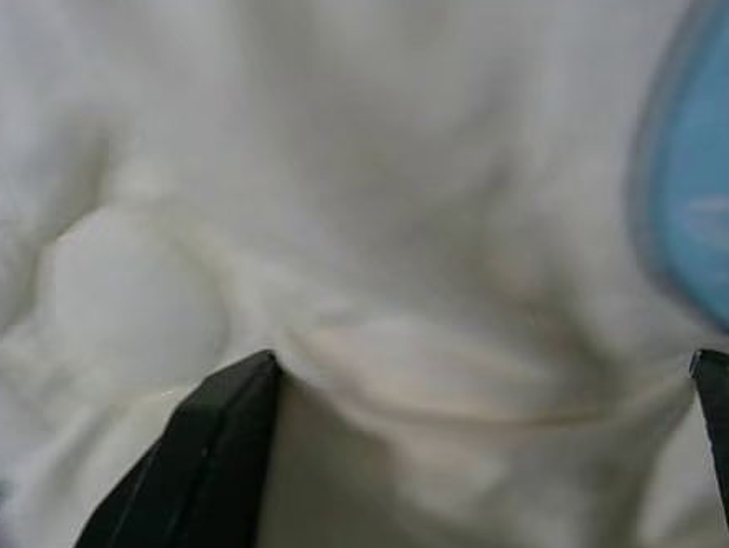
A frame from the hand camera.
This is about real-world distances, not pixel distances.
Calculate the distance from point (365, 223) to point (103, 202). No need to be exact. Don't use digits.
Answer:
Five centimetres.
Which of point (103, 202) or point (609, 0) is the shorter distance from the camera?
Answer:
Point (609, 0).
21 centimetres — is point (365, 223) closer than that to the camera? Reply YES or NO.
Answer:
YES.
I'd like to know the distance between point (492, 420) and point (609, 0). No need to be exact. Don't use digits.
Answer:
Six centimetres.
